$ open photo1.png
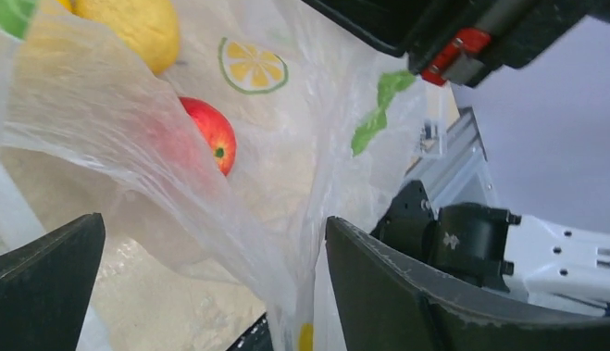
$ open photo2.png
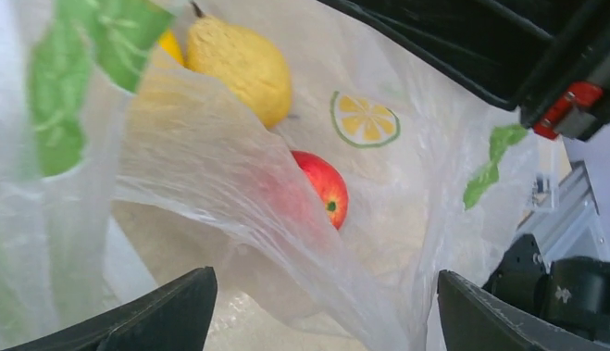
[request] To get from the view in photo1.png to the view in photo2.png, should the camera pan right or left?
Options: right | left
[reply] left
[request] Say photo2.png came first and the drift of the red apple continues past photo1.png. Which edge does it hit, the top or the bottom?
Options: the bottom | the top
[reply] the top
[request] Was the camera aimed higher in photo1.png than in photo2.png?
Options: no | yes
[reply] no
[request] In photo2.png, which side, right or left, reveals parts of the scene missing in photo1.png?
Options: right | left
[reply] left
